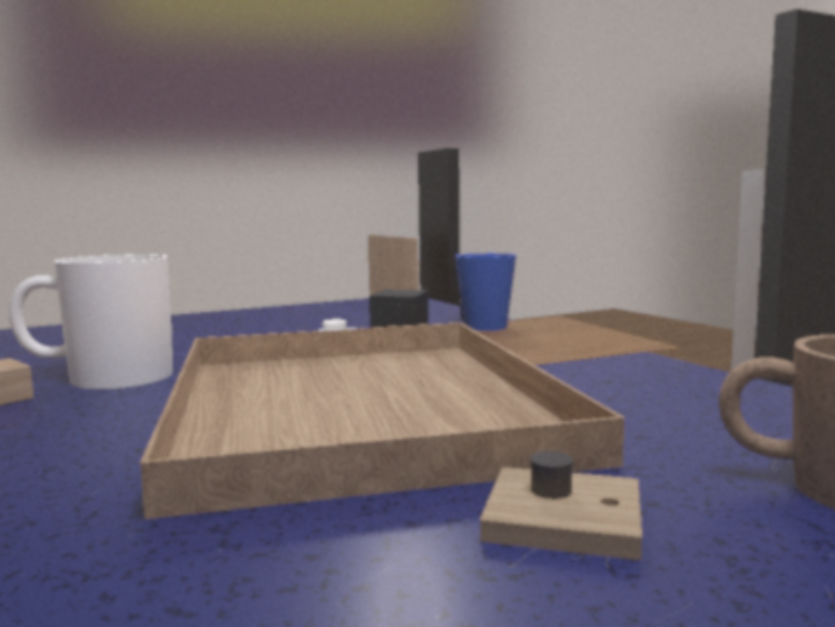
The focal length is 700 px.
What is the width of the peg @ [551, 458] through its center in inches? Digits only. 0.8
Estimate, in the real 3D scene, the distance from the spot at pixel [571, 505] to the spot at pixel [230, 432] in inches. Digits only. 8.9
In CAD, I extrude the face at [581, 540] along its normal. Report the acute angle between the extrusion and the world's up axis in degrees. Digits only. 89
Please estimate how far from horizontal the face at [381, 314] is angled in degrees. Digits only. 90
